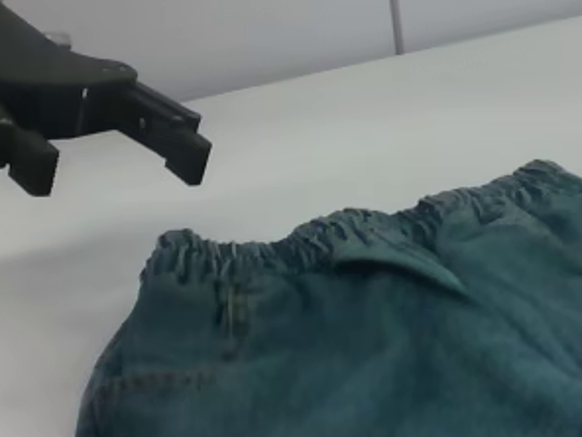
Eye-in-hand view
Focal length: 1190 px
Comparing the point at x=254, y=211 and the point at x=103, y=430, the more distant object is the point at x=254, y=211.
The actual distance between the point at x=211, y=81 and the point at x=407, y=156 is close to 24.0 centimetres.
Between the point at x=463, y=8 and the point at x=56, y=209, the more distant from the lens is the point at x=463, y=8.
The range from the camera to the point at x=240, y=231 is 66.8 centimetres.
